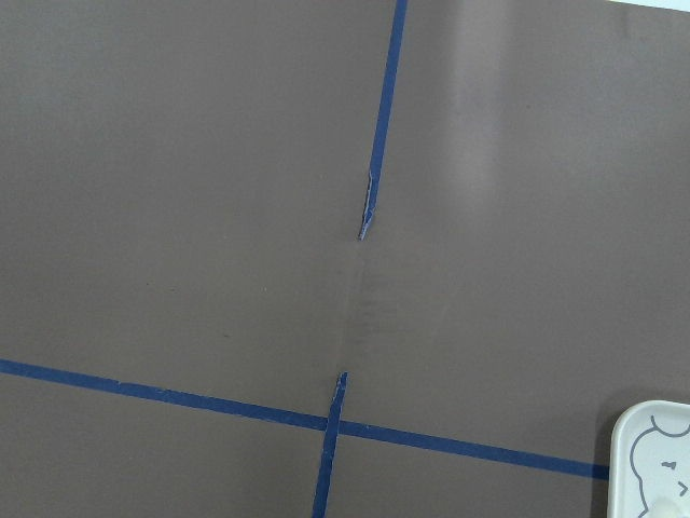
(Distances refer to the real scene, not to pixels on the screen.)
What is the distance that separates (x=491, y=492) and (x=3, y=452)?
36.8 centimetres

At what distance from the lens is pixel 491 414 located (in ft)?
1.240

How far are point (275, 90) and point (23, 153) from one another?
0.734ft

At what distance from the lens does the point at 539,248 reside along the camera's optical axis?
40.4 cm

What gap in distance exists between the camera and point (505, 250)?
0.404m

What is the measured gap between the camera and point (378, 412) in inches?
14.96

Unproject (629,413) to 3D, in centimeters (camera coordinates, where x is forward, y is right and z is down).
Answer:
(36.4, 20.6, 11.0)

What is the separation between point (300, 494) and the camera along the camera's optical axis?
14.52 inches

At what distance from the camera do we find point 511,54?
441 mm

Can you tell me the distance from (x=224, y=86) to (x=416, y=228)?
0.209 metres

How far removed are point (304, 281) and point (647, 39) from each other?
370 millimetres

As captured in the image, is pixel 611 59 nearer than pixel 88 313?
No

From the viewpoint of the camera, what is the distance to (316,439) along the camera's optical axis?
37.7 cm

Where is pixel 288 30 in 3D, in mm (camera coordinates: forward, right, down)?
(450, -51, -208)

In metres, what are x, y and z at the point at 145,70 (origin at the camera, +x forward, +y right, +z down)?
(0.445, -0.178, -0.170)

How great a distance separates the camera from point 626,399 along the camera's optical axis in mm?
378

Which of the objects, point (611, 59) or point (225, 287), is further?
point (611, 59)

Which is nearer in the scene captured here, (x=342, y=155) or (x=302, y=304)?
(x=302, y=304)

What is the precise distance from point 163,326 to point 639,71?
0.457 metres

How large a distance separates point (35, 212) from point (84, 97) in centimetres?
10.9

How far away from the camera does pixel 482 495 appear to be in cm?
36.6
